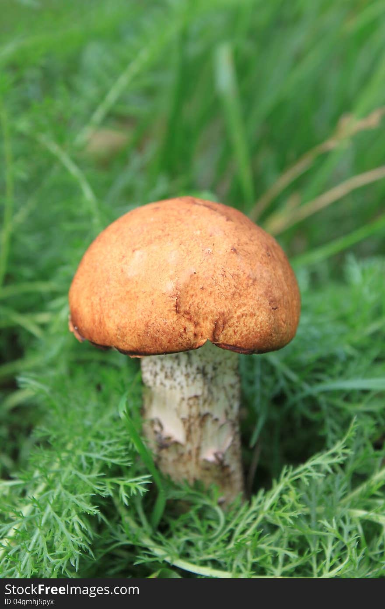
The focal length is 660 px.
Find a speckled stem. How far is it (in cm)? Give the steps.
Position in the image: (194, 417)
Endpoints: (181, 352), (221, 501)
Size in the image = √((221 − 181)² + (501 − 352)²) = 154 px
Real size ≈ 5.3 cm
Distance = focal length × real size / size in the image = 660 × 5.3 / 154 = 22.7 cm
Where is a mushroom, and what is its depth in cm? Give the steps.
Position in the image: (186, 323)
Endpoints: (169, 199), (222, 501)
Size in the image = √((222 − 169)² + (501 − 199)²) = 307 px
Real size ≈ 9.3 cm
Distance = focal length × real size / size in the image = 660 × 9.3 / 307 = 20.0 cm
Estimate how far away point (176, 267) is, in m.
0.19
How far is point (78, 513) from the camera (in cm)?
20.0
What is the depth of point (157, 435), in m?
0.23
